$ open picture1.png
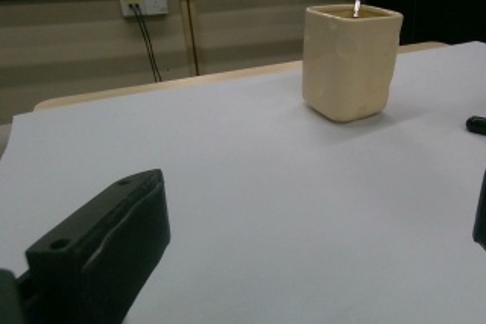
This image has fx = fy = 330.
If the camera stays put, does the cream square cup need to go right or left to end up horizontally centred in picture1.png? Left
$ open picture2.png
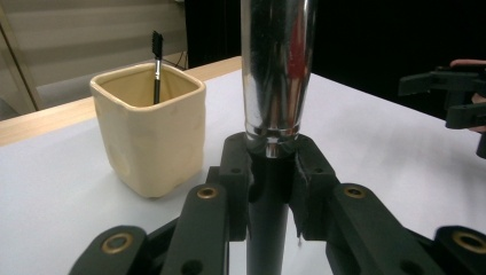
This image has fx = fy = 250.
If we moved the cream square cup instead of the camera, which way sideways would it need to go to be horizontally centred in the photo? Right
